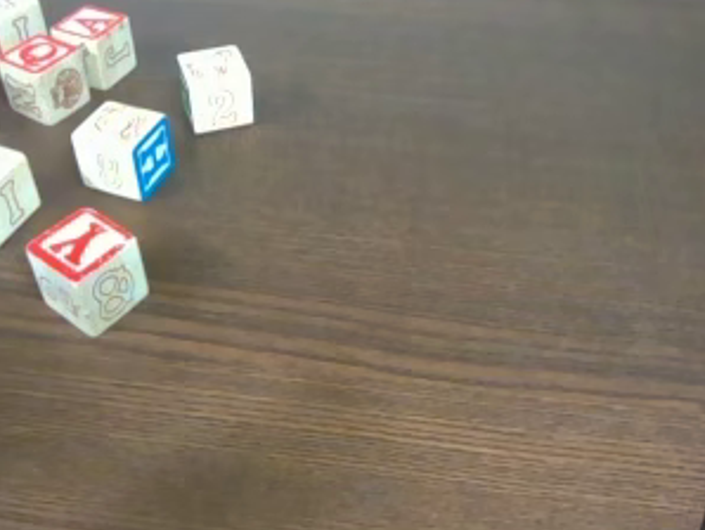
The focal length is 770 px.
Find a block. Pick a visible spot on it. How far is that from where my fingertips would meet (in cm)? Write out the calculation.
Where the fingertips would meet: at (327, 513), depth ~ 9.5 cm
Block: at (86, 254), depth ~ 28.1 cm
Forward = object depth - fingertip depth = 28.1 - 9.5 = 18.6 cm
Right of the fingertips ~ -8.9 cm
Down from the fingertips ~ -2.6 cm
Distance = sqrt(forward**2 + right**2 + down**2) = sqrt(18.6**2 + (-8.9)**2 + (-2.6)**2) = 20.8 cm
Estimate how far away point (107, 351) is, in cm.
29.0
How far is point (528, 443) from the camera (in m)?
0.263
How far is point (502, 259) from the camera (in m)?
0.327
